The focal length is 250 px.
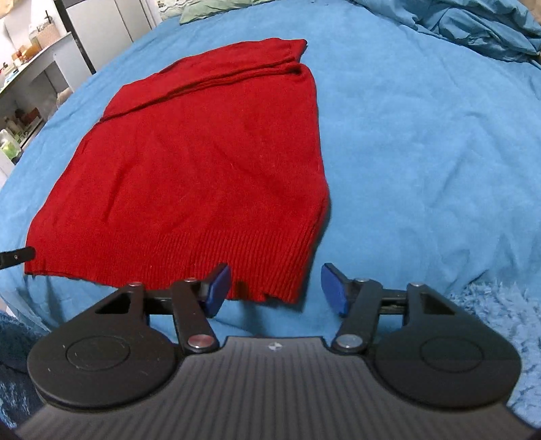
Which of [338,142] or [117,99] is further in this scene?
[117,99]

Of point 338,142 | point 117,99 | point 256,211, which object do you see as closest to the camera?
point 256,211

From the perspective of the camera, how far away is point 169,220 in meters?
0.227

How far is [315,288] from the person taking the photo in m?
0.171

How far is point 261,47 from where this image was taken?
45.5 centimetres

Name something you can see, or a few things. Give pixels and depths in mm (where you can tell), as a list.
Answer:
- fluffy blue rug (500, 321)
- garment (202, 162): 266 mm

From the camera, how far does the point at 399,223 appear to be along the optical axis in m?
0.185

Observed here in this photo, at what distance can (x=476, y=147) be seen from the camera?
0.705 feet

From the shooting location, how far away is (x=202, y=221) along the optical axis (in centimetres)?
21.8

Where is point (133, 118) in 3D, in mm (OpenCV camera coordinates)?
(-259, -181, 386)

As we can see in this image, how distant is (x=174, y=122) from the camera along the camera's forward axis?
1.108 ft

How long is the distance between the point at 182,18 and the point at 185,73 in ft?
3.633

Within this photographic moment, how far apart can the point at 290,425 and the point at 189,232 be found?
0.197m

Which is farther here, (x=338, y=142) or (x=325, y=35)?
(x=325, y=35)

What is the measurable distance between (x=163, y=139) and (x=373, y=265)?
11.92 inches

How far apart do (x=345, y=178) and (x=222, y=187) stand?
0.378ft

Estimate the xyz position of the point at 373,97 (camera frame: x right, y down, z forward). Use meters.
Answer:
(0.133, -0.157, 0.290)

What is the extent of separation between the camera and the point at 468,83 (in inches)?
11.61
